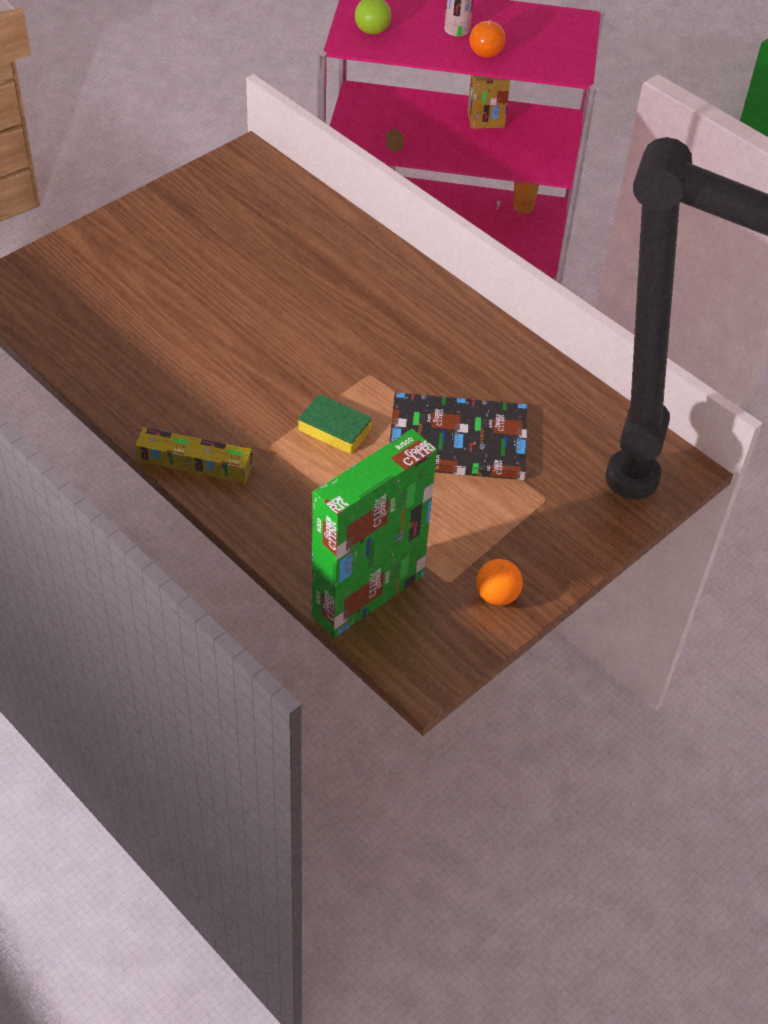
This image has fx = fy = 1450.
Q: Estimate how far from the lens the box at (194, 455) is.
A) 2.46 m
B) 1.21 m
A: A
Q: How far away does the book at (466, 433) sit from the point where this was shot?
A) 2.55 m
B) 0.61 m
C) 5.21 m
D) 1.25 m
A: A
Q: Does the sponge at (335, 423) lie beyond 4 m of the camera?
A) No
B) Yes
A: A
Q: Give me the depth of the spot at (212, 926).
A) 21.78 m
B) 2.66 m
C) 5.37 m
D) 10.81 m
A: B
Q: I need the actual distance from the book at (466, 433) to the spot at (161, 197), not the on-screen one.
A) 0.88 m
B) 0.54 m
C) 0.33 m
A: A
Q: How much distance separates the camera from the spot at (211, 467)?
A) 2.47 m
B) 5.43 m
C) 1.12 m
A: A
